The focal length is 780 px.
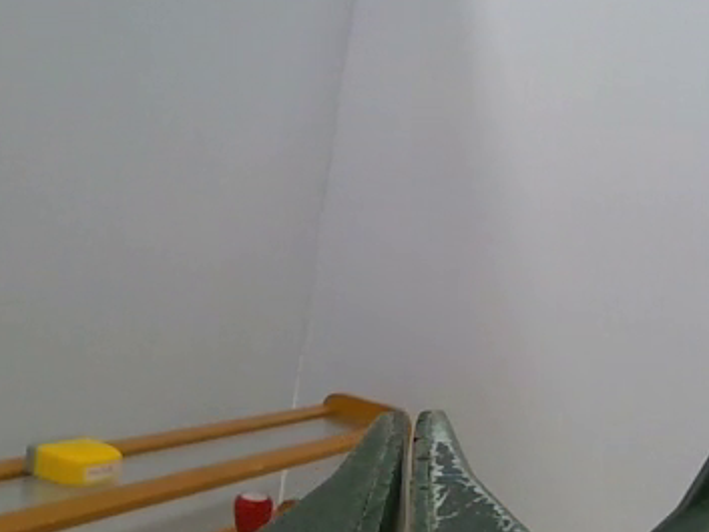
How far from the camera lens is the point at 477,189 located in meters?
0.864

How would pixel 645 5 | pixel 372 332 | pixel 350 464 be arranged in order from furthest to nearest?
1. pixel 372 332
2. pixel 645 5
3. pixel 350 464

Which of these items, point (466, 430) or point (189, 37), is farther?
point (466, 430)

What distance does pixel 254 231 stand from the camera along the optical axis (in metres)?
0.889

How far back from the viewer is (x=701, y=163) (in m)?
0.730

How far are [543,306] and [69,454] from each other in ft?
1.574

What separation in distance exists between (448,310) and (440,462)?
2.511ft

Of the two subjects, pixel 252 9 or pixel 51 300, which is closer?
pixel 51 300

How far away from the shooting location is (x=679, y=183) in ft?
2.432

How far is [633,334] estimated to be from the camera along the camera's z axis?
2.478 ft

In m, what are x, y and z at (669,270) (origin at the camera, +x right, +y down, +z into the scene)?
(0.311, 0.004, 0.740)

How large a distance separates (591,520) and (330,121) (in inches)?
21.71

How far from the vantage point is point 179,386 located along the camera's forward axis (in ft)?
2.722

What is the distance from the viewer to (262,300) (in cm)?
91.2

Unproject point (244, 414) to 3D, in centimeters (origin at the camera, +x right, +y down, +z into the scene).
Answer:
(-12.5, 17.2, 91.6)

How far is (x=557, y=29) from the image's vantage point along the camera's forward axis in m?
0.824

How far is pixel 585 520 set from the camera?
0.770 meters

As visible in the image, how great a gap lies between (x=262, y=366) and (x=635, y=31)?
552mm

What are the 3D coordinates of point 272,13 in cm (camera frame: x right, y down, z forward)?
(-8.6, -27.1, 86.6)

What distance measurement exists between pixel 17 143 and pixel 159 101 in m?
0.147

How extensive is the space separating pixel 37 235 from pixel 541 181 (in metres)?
0.485

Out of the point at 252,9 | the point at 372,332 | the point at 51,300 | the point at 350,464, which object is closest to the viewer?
the point at 350,464

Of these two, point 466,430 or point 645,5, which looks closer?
point 645,5
